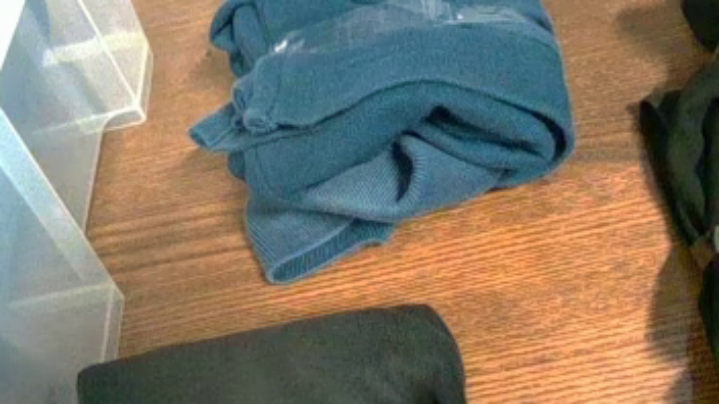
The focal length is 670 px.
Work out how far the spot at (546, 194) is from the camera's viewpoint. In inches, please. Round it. 10 in
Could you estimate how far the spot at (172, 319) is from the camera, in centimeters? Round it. 25 cm
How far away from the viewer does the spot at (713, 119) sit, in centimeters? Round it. 24 cm
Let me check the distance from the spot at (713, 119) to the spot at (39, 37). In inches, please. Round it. 10 in
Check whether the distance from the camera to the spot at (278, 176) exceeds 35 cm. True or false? false
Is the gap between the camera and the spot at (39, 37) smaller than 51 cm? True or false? true
